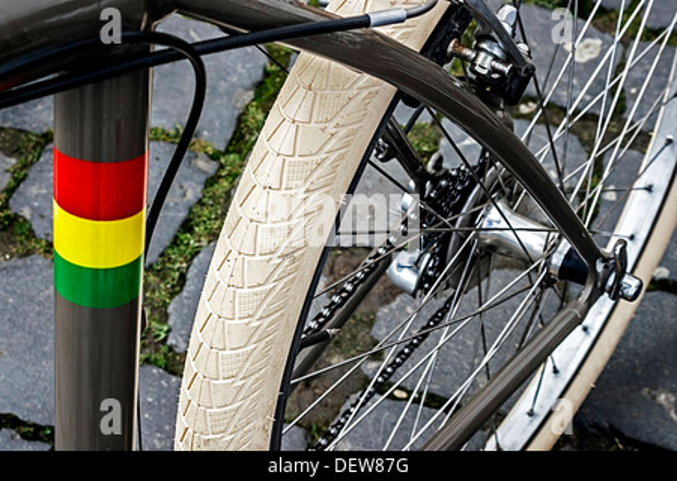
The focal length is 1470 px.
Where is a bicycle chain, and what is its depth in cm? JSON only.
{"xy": [432, 217], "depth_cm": 85.5}
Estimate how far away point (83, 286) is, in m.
0.56
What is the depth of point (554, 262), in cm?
87.9
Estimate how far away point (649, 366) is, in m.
1.08
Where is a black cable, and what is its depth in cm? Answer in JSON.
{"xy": [188, 124], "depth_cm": 54.8}
